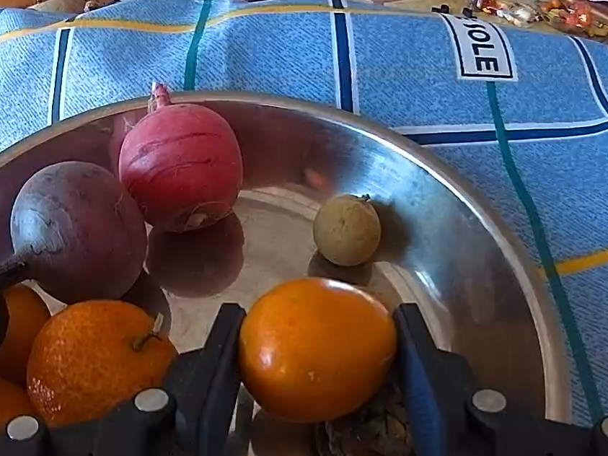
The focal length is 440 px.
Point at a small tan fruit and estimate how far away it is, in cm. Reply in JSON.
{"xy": [346, 229], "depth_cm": 16.6}
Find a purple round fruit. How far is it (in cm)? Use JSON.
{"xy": [79, 228], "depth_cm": 12.5}
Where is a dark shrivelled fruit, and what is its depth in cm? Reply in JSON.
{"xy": [368, 441], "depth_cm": 10.5}
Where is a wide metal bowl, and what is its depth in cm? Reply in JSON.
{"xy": [462, 203], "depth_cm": 15.8}
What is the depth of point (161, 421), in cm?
7.2
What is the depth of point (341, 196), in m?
0.17
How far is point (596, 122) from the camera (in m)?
0.21
